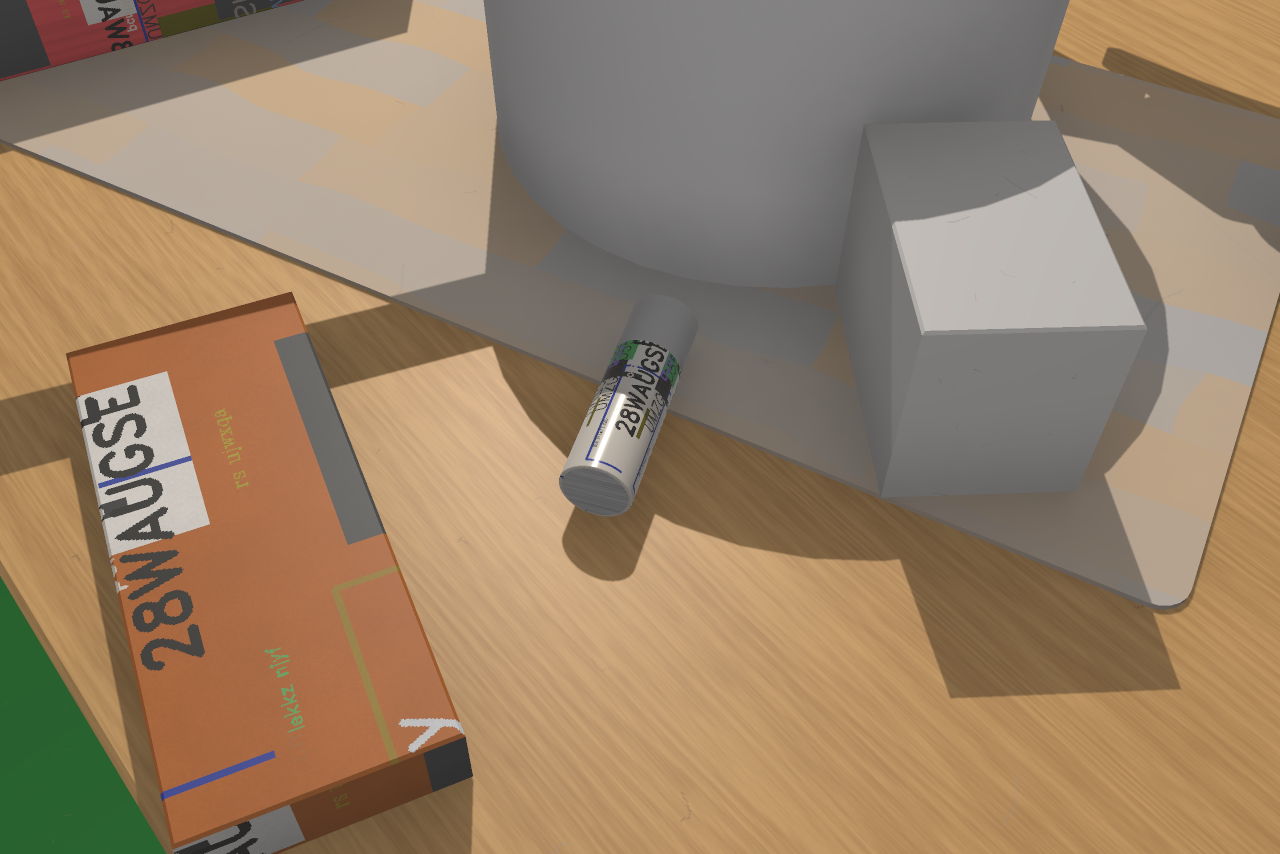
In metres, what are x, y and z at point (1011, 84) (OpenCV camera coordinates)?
(0.113, -0.104, 0.388)

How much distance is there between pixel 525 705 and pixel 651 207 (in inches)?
6.48

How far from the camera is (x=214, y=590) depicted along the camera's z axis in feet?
1.028

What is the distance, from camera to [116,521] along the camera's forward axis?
32.6 cm

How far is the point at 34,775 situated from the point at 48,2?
2.852 ft

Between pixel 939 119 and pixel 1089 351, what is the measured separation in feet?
0.316

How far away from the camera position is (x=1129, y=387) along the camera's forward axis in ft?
1.278

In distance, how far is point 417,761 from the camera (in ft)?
0.946

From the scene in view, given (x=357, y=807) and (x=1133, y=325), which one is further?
(x=1133, y=325)

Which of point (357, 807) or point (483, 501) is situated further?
point (483, 501)

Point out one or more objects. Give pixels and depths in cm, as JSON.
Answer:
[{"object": "battery", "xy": [629, 407], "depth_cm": 35.3}]

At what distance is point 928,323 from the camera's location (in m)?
0.312

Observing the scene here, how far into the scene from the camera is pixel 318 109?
47.7cm

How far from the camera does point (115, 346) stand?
1.204ft

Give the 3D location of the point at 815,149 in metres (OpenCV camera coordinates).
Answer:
(0.051, -0.081, 0.373)

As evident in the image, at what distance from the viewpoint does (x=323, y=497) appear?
33.2 cm

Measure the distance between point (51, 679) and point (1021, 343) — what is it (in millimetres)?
1123

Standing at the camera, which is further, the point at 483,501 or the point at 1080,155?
the point at 1080,155
